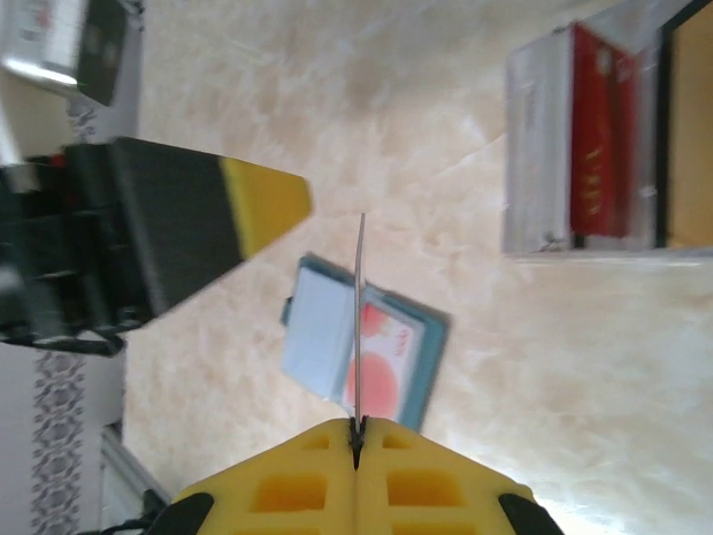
What depth does the camera see the point at (589, 386) at (cm)? Return JSON.
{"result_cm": 24.0}

If I'm looking through this camera, how far away is the point at (376, 318) (cm)? Return JSON.
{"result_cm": 33.5}

Estimate how far from the lens the point at (667, 162) is. Use cm. Return JSON.
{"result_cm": 17.5}

Distance from the point at (667, 162) to the point at (589, 386) (cm)? Return JSON.
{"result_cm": 12.3}

Camera distance of the point at (366, 10) (cm)? Return JSON.
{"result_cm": 35.9}

Which lies at a shorter distance from the camera: the point at (316, 143) or the point at (620, 384)? Return JSON.
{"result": "point at (620, 384)"}

What's the as-the-crow-flies distance from the point at (422, 427) to the point at (316, 143) (cm)? Return JSON.
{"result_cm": 25.0}

Looking at this photo, what's the depth of the point at (422, 427) (cm)? Return JSON.
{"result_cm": 31.5}

